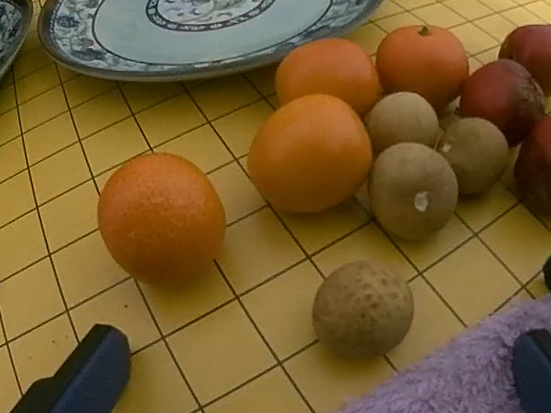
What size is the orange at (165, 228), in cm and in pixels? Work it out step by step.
Real span ≈ 3.4 cm
Opposite edges: (131, 159), (191, 279)
Apparent span = √((191 − 131)² + (279 − 159)²) = 134 px
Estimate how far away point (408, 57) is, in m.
0.150
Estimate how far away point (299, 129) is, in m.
0.120
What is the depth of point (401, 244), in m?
0.134
